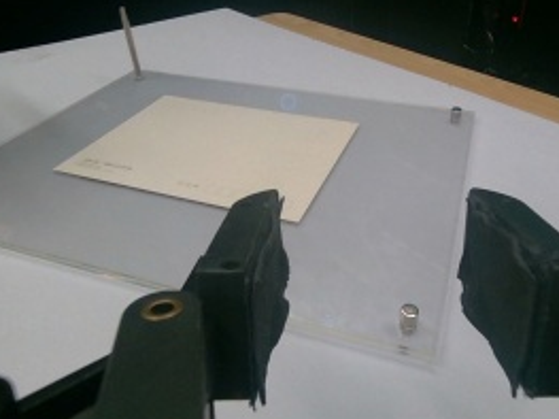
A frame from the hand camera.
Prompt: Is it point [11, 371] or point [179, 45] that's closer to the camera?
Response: Should be point [11, 371].

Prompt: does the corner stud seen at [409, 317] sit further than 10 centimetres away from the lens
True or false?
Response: true

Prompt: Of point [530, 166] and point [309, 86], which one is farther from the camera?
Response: Probably point [309, 86].

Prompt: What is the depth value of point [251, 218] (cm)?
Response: About 9.2 centimetres.

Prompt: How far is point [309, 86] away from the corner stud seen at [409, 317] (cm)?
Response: About 29.1 centimetres.

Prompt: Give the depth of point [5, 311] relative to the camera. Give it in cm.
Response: Around 23.5 centimetres.

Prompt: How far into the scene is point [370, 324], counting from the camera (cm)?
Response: About 21.2 centimetres.

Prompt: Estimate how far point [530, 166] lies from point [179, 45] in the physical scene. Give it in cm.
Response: It's about 40.6 centimetres.

